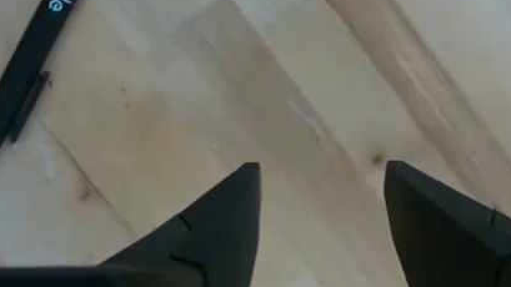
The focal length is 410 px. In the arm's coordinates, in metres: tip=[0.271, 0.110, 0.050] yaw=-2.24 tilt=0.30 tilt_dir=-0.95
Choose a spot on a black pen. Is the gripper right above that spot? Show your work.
Black pen: at (23, 82)
Where the gripper would land: (307, 149)
Offset right in the image ≈ -0.111 m
Offset up in the image ≈ 0.028 m
Image right, in the arm's axes = (cos(yaw), sin(yaw)) = (cos(-2.24), sin(-2.24)) = (-0.620, -0.784)
Image up, in the arm's axes = (-sin(yaw), cos(yaw)) = (0.784, -0.620)
Move = offset right × image right + offset up × image up = -0.111 × (-0.620, -0.784) + 0.028 × (0.784, -0.620) = (0.091, 0.070) m
Goal = tip + move = (0.271, 0.110) + (0.091, 0.070) = (0.362, 0.180) m
Distance to move = √(0.091² + 0.070²) = 0.115 m
Lined up (within 0.02 m)? 0.115 ≥ 0.02, so no
